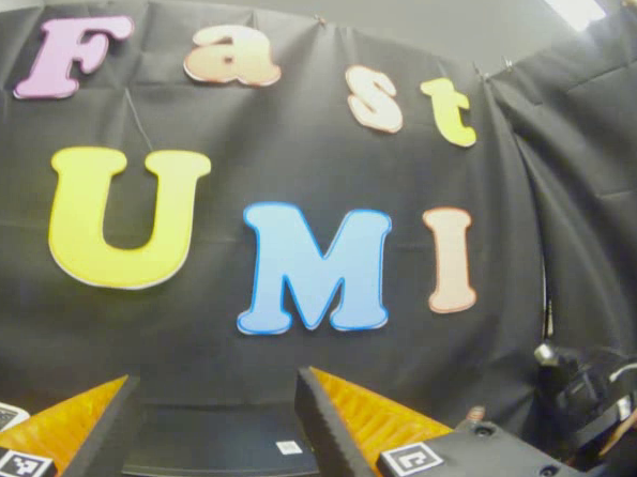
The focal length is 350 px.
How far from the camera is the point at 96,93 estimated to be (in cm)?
60.9

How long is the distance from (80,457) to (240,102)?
0.81 m

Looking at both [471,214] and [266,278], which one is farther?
[471,214]

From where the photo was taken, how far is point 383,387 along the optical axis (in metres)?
0.75

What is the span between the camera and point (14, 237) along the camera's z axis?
47.3 cm

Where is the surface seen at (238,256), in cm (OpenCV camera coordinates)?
(-15.7, 4.0, 66.1)

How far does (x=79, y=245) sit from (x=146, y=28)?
70.4cm

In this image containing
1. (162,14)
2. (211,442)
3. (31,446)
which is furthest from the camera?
(162,14)

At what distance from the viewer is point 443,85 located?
1.05 m

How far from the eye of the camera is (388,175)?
85.8cm

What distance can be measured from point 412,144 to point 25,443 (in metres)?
1.00

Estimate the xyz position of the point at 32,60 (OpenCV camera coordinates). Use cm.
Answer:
(-70.1, -55.0, 54.3)

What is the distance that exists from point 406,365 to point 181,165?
737 millimetres

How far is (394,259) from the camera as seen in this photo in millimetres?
802

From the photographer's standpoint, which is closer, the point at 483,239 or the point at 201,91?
the point at 201,91

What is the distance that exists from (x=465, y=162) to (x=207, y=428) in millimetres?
1034

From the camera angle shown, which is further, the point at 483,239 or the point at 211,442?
the point at 483,239

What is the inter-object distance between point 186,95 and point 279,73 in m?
0.26

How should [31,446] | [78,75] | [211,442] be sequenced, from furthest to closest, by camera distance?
1. [78,75]
2. [211,442]
3. [31,446]

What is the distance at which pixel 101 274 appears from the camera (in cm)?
53.7

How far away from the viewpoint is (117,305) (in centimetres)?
54.5

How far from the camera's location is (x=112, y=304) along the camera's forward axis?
54.2 centimetres

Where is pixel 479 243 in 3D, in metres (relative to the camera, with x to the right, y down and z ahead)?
(0.478, 0.020, 0.927)
